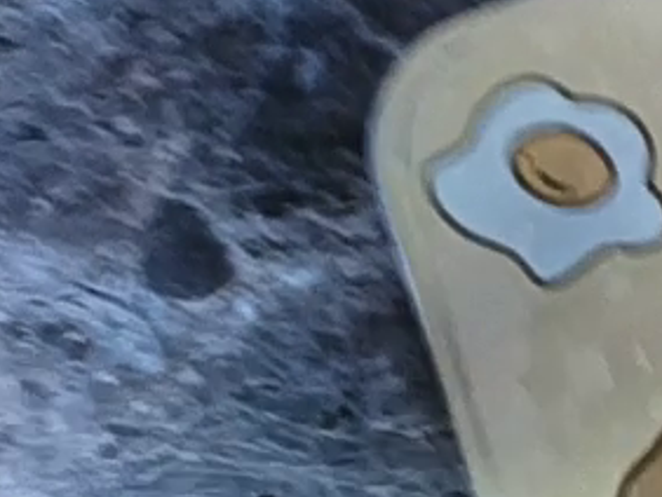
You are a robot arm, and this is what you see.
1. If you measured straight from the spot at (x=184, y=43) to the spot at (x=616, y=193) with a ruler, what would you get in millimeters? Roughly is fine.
74
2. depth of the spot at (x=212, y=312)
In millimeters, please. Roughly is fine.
133
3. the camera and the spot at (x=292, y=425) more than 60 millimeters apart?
Yes
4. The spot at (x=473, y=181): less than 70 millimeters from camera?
No
